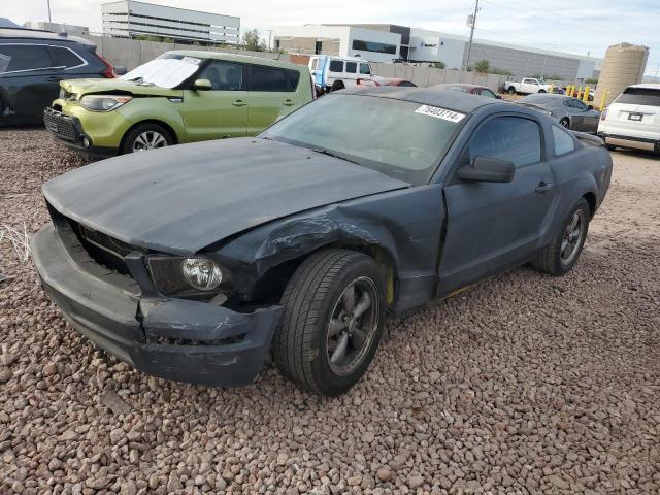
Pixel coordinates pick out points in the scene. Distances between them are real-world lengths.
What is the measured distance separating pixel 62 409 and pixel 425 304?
2.00 meters

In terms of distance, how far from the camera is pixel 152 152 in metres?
3.39

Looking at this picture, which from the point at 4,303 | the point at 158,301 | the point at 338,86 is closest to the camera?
the point at 158,301

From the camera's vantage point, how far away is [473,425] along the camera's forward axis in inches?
107

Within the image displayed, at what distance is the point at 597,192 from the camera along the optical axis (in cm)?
493

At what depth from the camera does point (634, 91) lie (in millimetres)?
13234

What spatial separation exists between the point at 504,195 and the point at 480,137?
0.42 meters

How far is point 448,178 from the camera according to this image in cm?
316

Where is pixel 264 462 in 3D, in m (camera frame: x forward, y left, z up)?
(2.32, 0.28, -0.92)

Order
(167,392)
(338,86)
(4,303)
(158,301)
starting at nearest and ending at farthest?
(158,301)
(167,392)
(4,303)
(338,86)

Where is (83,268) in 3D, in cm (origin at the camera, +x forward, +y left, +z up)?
(260, 118, -10)

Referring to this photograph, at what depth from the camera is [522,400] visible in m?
2.97

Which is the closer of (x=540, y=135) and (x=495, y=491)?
(x=495, y=491)

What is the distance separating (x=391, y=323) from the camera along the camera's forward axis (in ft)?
11.8

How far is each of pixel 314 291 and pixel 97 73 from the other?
29.7 ft

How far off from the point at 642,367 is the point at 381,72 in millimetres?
41852

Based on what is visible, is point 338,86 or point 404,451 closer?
point 404,451

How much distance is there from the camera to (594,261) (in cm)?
541

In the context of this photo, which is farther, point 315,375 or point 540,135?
point 540,135

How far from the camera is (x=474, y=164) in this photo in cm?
320

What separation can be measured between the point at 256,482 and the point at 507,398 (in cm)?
148

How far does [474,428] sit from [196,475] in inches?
53.2

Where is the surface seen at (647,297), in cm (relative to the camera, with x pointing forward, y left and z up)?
(461, -269, -42)
